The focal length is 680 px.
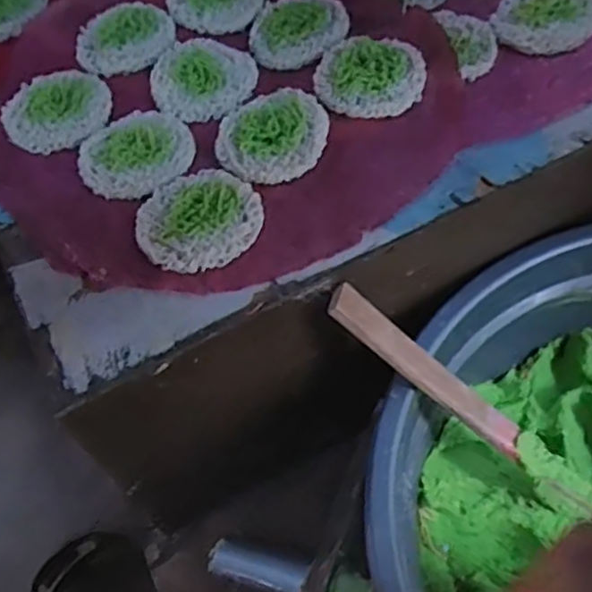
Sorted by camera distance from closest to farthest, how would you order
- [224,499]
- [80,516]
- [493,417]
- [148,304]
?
[148,304]
[493,417]
[224,499]
[80,516]

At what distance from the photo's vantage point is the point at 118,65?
0.519m

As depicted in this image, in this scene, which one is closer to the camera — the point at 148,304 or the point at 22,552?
the point at 148,304

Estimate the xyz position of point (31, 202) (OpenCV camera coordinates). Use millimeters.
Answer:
(-179, -63, 465)

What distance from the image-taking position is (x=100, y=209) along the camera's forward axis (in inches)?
17.61

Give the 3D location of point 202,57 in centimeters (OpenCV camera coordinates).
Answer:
(-7.0, -17.8, 51.7)

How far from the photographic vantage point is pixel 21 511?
4.529ft

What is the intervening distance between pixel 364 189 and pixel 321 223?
3.7cm

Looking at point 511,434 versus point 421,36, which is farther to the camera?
point 421,36

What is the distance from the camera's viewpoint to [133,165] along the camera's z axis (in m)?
0.462

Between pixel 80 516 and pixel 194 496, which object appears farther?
pixel 80 516

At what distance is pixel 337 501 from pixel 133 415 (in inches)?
7.47

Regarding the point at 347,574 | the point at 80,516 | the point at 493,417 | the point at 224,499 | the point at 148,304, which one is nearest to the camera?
the point at 148,304

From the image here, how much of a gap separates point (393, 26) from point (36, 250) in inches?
12.01

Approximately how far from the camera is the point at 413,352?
42.3 centimetres

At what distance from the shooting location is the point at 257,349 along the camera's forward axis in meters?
0.414

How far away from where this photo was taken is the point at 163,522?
1.856 ft

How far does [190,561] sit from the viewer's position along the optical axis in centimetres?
55.2

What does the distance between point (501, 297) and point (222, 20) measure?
0.996 ft

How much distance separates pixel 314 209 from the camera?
43.8 centimetres

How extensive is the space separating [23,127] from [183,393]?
23.4cm

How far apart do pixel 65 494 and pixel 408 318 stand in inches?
43.74

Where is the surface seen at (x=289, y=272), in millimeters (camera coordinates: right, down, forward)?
(-4, -14, 411)
